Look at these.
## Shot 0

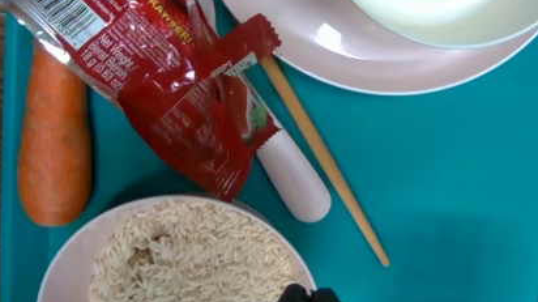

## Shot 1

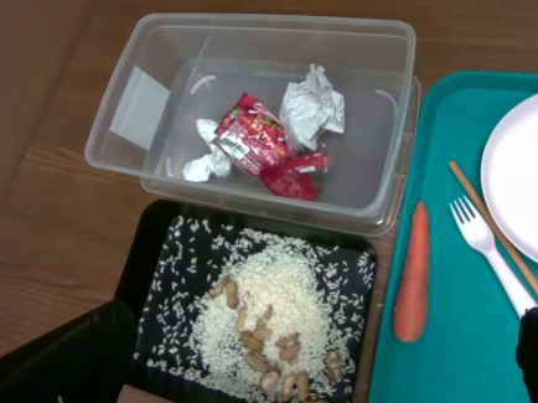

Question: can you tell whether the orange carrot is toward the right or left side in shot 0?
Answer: Left

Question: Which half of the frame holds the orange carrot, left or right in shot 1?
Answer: Right

